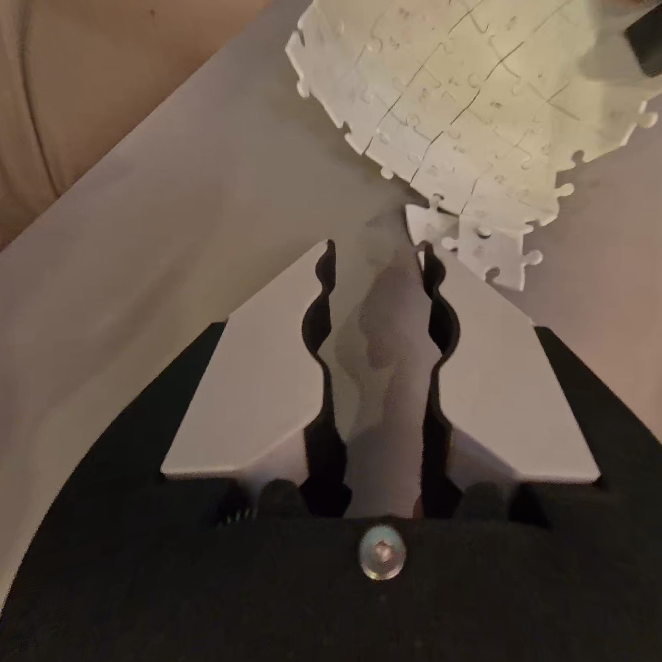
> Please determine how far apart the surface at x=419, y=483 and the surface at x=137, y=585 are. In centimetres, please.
12.7 cm
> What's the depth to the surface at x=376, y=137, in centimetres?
15.8 cm
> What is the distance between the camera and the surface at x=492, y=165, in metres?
0.160 m
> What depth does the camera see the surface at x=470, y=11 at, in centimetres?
13.2 cm
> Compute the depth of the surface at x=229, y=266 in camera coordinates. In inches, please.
6.9 in
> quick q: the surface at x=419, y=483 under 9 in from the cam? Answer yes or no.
Yes
